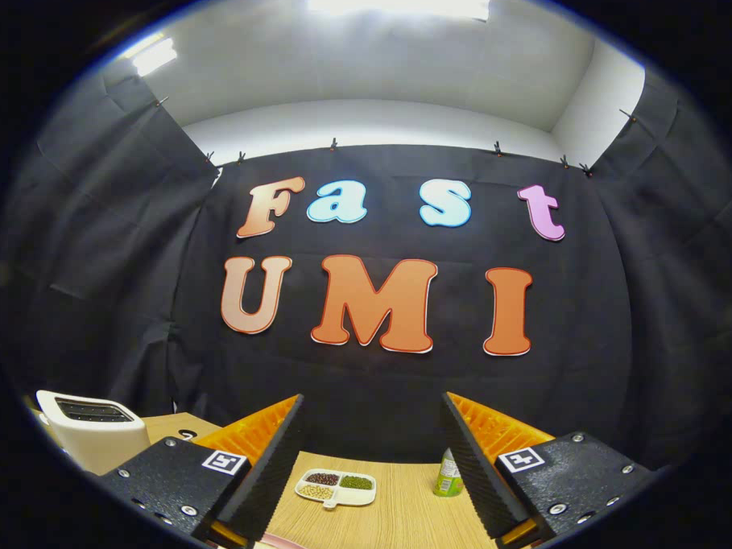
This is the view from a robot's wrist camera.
How much farther into the scene does the spot at pixel (x=485, y=125) lie than the spot at pixel (x=365, y=403) (centimeters)? Roughly is fine. Return JSON. -> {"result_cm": 75}
Which is the closer of the two, the spot at pixel (x=527, y=139) or the spot at pixel (x=374, y=460)? Return JSON. -> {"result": "spot at pixel (x=374, y=460)"}
how far away is the spot at pixel (x=196, y=326) from the spot at pixel (x=374, y=460)
I need it in centimeters. Roughly is fine. Return JSON. -> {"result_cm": 91}
Depth to the spot at pixel (x=399, y=484), please. I need it in centimeters. Roughly is fine. Return JSON. -> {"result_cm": 40}
Tell me which of the spot at pixel (x=196, y=326) and the spot at pixel (x=246, y=148) sits nearer to the lens. Return JSON. -> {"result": "spot at pixel (x=196, y=326)"}
The spot at pixel (x=527, y=139) from the spot at pixel (x=365, y=403), distance (centimeters)? Roughly is fine. Return JSON. -> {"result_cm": 199}
